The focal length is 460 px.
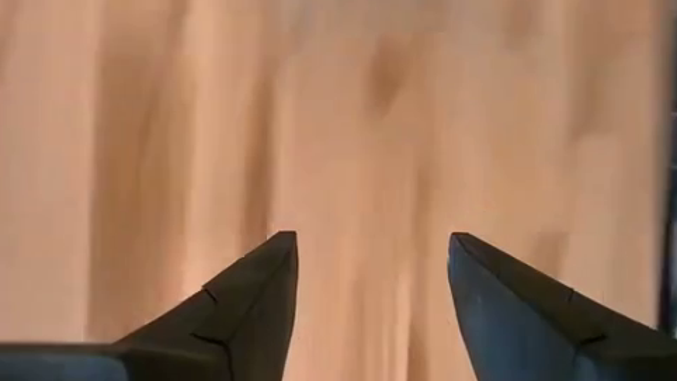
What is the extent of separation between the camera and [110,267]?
0.735ft

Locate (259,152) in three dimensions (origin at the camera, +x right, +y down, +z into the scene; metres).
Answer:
(-0.044, -0.021, 0.251)

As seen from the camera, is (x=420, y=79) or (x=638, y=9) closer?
(x=420, y=79)

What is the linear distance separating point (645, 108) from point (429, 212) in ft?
0.723

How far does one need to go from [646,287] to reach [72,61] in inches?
17.08

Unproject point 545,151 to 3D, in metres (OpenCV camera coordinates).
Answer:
(0.149, -0.029, 0.327)

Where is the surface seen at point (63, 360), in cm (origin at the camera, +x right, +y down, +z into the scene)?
(-2.1, 1.3, 3.5)

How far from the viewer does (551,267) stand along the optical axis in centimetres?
33.2

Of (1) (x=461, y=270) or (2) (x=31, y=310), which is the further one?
(2) (x=31, y=310)

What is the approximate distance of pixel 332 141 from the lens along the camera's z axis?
0.266 meters

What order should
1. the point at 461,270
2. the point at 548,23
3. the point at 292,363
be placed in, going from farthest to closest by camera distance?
the point at 548,23, the point at 292,363, the point at 461,270

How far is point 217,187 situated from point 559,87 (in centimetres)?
25.5

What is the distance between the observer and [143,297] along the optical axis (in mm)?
230

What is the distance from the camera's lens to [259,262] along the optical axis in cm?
8.6

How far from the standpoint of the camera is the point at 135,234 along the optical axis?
0.228 metres

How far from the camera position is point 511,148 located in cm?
31.6

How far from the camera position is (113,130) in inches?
8.78

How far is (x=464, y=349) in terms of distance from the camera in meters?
0.304

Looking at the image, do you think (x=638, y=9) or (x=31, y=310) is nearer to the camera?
(x=31, y=310)

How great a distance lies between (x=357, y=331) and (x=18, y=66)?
0.224 meters

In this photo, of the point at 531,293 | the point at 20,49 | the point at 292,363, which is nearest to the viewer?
the point at 531,293

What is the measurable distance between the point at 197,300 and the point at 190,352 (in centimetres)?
2.0

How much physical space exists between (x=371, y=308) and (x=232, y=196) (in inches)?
4.25
